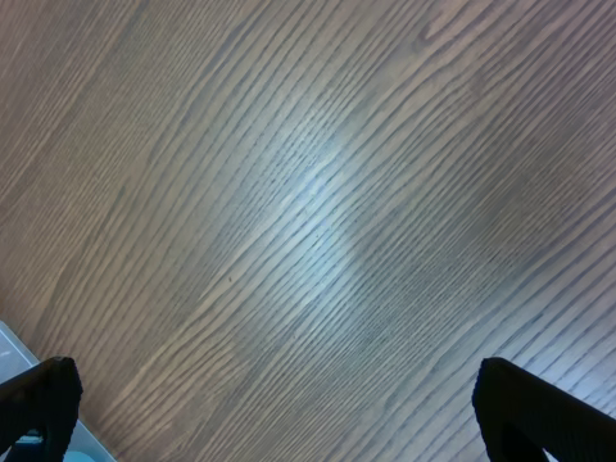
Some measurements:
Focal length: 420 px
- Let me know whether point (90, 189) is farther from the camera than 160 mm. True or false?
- True.
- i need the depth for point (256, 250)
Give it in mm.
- About 342 mm.
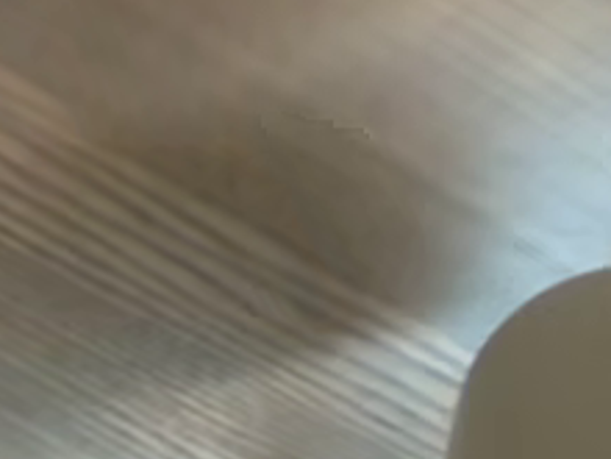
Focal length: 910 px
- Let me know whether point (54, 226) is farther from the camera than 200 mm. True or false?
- True.
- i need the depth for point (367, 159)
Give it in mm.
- About 279 mm.
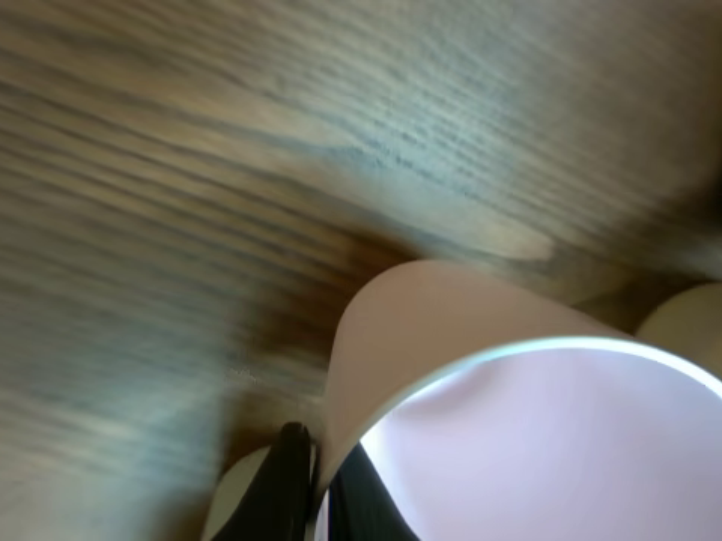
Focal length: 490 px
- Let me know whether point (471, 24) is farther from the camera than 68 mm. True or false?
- True.
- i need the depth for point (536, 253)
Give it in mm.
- About 184 mm.
